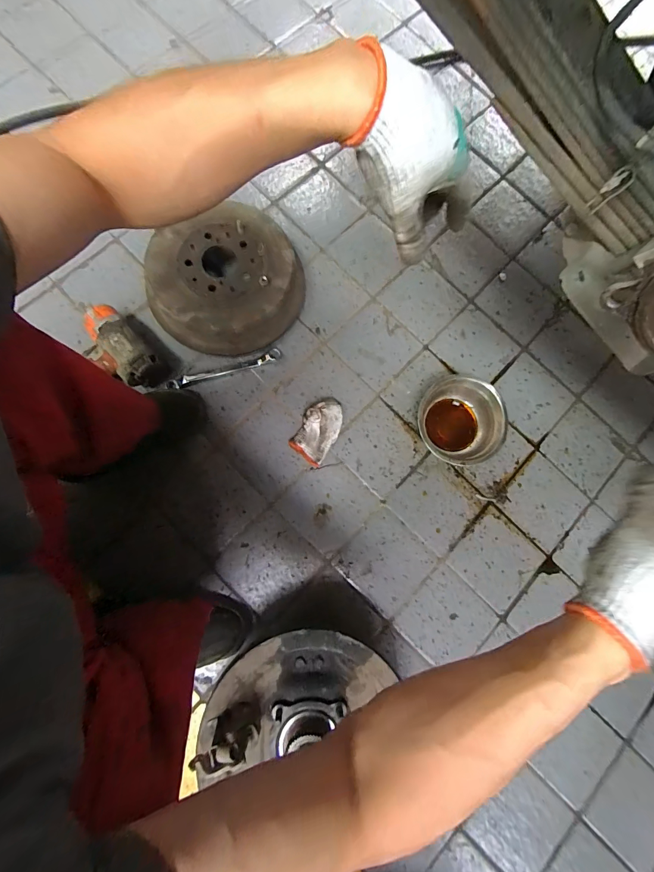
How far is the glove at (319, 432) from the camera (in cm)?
67.0
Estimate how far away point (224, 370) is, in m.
0.688
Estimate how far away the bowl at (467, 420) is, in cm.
68.6
